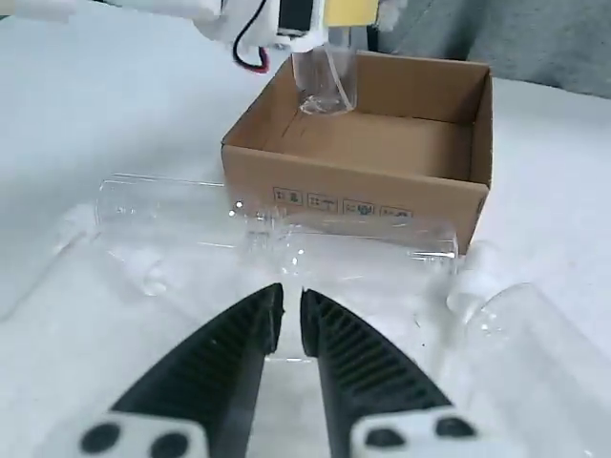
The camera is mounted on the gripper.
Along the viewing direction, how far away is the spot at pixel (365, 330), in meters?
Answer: Close to 0.114 m.
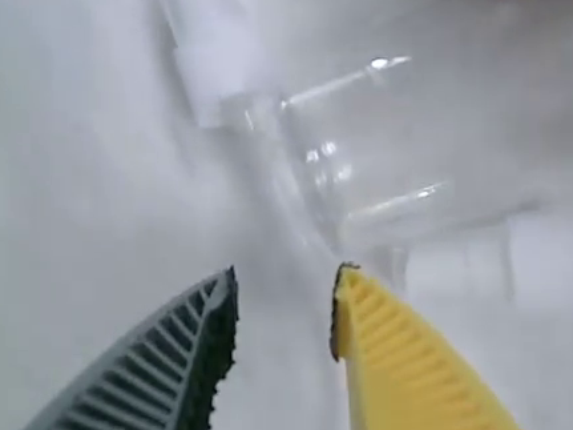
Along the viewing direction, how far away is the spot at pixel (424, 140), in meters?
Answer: Close to 0.156 m.
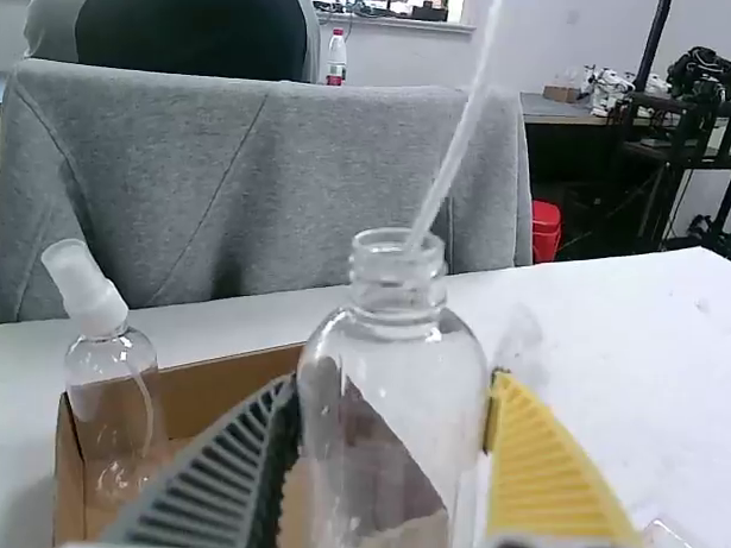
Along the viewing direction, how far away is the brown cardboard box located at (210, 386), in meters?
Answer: Close to 0.349 m.
